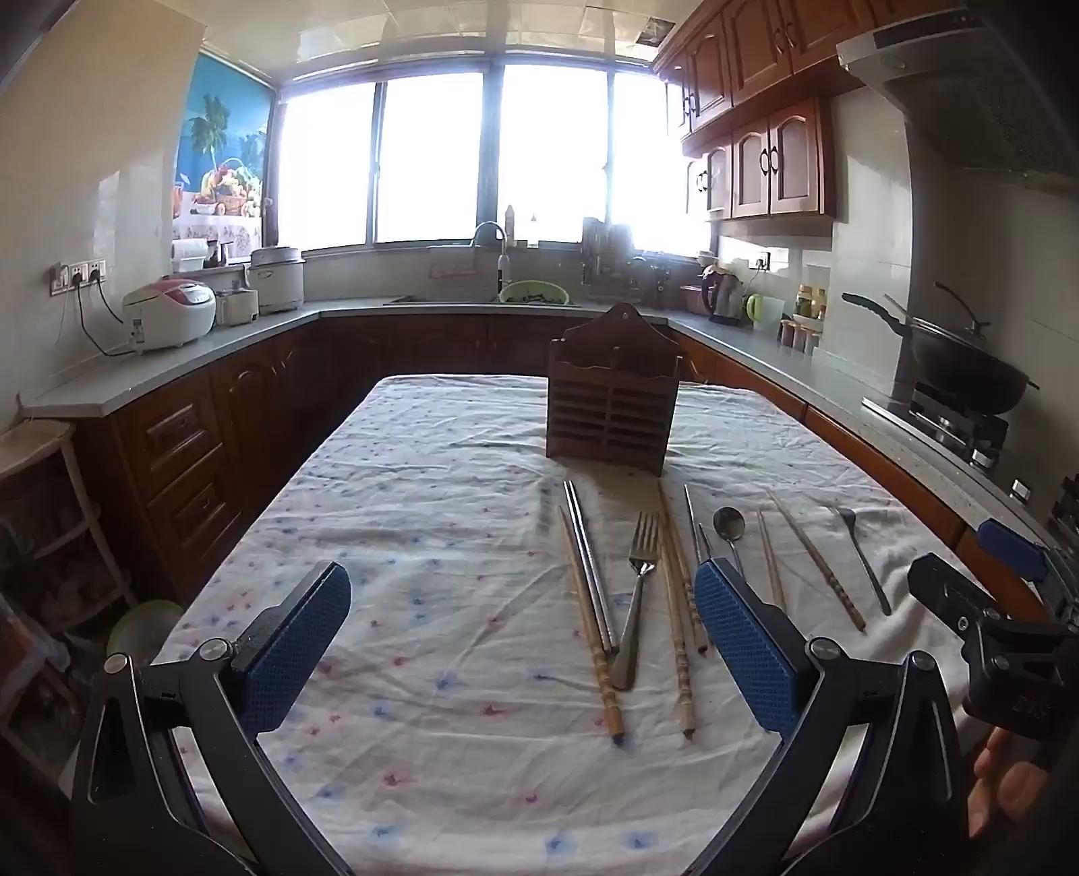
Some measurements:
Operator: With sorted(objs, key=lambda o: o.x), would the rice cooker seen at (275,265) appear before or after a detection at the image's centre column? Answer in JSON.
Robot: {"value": "before"}
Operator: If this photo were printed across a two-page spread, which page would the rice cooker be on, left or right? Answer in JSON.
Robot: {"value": "left"}
